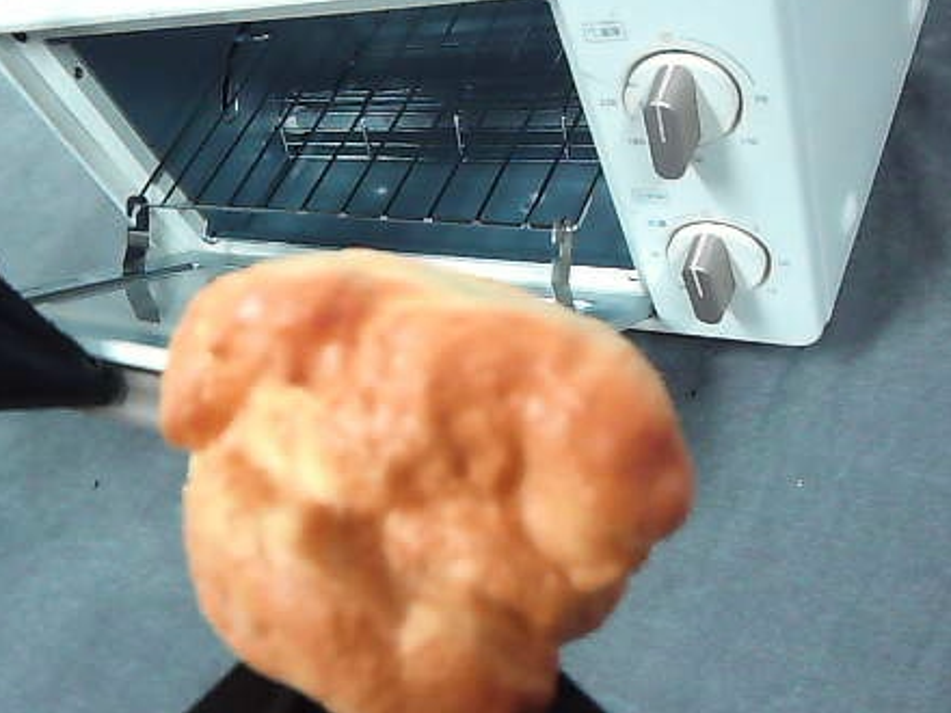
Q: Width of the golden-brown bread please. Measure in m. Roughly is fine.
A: 0.05 m
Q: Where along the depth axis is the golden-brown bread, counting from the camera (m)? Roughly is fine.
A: 0.08 m
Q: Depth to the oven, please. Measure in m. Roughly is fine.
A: 0.28 m
